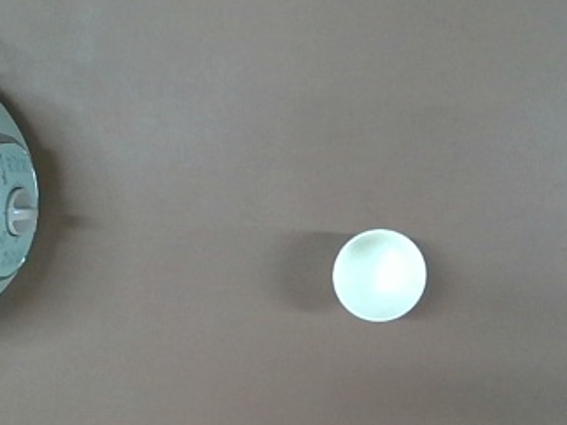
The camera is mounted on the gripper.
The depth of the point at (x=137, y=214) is 64.9 centimetres.
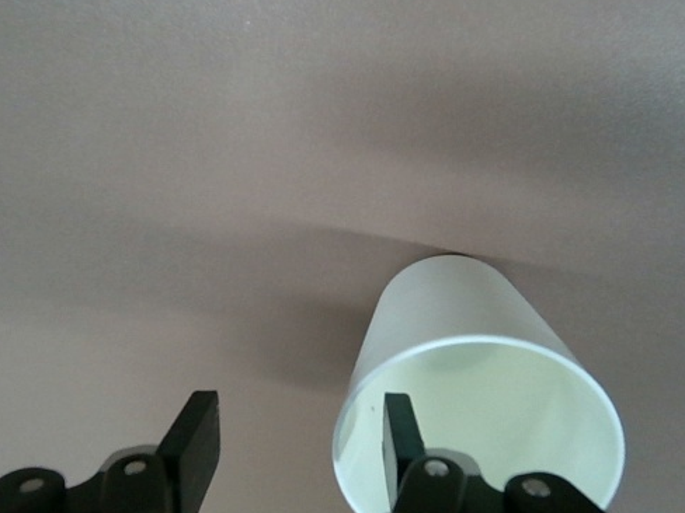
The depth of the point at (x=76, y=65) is 20.0 centimetres.
